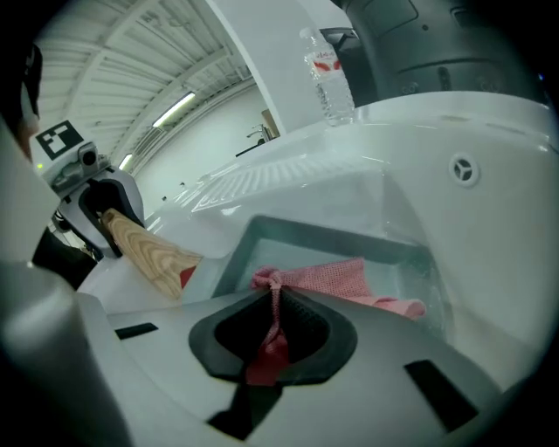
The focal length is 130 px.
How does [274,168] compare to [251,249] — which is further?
[274,168]

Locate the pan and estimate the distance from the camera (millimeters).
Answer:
(306, 236), 133 millimeters

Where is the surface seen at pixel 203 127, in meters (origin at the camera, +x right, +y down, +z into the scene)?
(-2.115, -2.633, 2.951)

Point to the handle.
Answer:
(148, 253)

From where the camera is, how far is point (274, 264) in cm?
13.1

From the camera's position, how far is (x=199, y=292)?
0.267 feet

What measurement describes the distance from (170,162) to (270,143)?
462.8 cm

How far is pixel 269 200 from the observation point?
16.4cm

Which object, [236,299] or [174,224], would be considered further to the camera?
[174,224]

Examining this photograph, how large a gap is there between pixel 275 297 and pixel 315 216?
0.11 meters

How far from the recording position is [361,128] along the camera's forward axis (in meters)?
0.17

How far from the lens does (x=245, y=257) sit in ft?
0.41

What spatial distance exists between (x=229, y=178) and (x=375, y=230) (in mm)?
300

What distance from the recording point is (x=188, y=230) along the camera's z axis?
16.2 cm

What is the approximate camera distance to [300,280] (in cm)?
11.7

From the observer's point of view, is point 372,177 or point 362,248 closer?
point 362,248

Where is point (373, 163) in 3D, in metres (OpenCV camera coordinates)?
(0.136, -0.082, 0.156)

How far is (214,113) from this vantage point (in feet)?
9.23

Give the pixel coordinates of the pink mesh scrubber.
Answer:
(327, 277)

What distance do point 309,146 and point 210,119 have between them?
4.19 m
